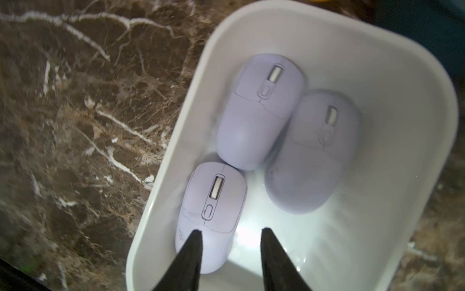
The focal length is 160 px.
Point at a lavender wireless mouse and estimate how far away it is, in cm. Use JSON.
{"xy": [264, 99], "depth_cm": 13.9}
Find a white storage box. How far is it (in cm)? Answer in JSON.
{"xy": [344, 243], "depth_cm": 14.4}
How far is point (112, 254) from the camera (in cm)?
20.0
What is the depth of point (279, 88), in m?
0.142
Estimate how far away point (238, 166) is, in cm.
16.1
